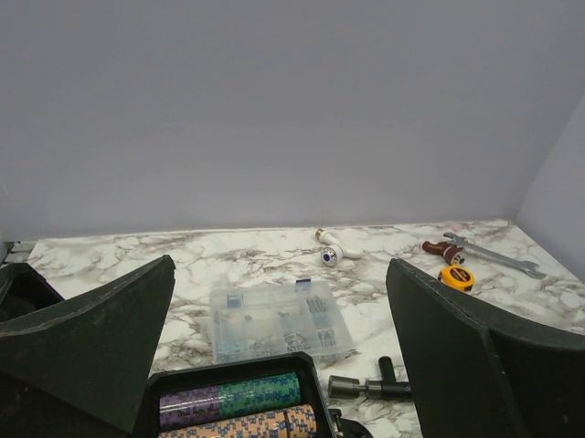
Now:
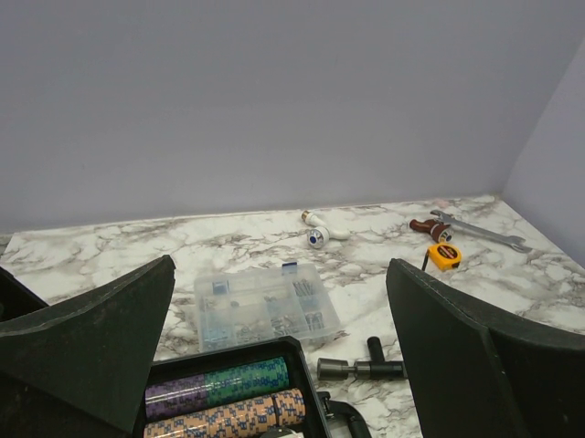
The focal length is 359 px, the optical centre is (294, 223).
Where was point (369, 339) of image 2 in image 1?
[381, 359]
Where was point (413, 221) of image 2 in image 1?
[426, 242]
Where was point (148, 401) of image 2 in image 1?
[162, 409]
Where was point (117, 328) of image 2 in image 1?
on the gripper
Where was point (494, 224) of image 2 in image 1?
[507, 249]
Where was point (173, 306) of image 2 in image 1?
[187, 317]
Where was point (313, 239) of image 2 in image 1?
[326, 257]
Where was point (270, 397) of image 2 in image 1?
[281, 412]
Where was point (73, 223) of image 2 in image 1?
[94, 232]
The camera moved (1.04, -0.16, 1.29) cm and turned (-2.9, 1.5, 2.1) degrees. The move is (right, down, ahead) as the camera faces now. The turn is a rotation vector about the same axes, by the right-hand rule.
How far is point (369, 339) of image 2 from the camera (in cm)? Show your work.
Match in image 1: (381, 359)
Lens distortion: small
With the camera's turn undone = (381, 359) rotated by (2.9, -1.5, -2.1) degrees = (374, 335)
Disparity in x = 374 - 369 = 5 px, too small to triangulate
Depth by eye ~ 53.6 cm
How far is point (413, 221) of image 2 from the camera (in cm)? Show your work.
Match in image 1: (426, 242)
Lens distortion: small
With the camera's turn undone = (426, 242) rotated by (2.9, -1.5, -2.1) degrees = (416, 219)
Disparity in x = 416 - 413 = 3 px, too small to triangulate
Depth by eye ~ 78.6 cm
